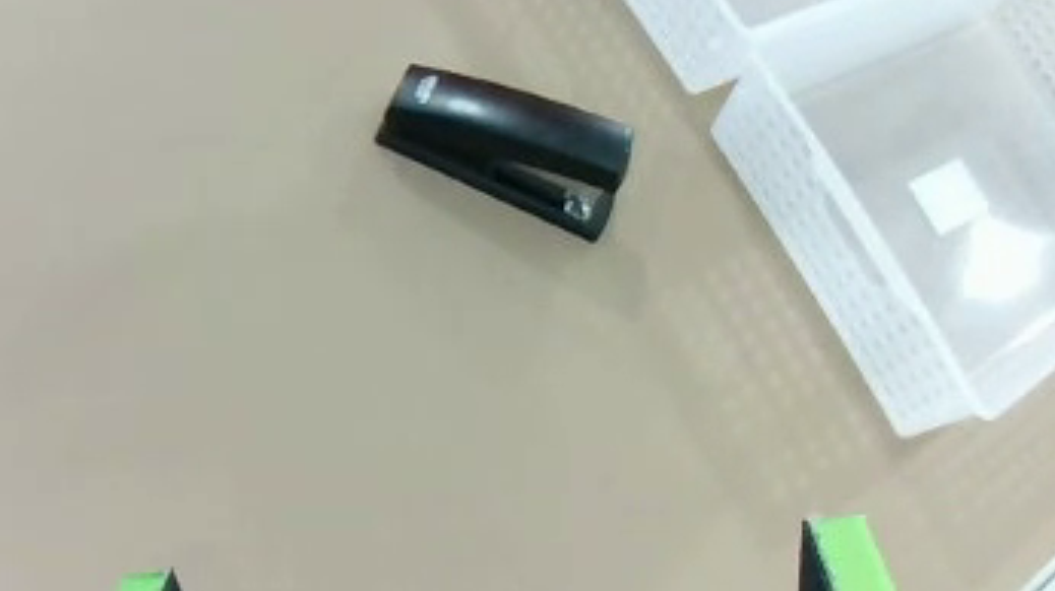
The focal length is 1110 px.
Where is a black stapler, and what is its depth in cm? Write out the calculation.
Position in the image: (544, 156)
Edges: (394, 97), (618, 187)
Size in pixels = sqrt((618 - 394)^2 + (187 - 97)^2) = 241 px
Real size ≈ 11.0 cm
Distance = focal length * real size / size in pixels = 1110 * 11.0 / 241 = 50.7 cm
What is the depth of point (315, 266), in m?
0.504
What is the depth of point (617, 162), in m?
0.488
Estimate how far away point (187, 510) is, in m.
0.450
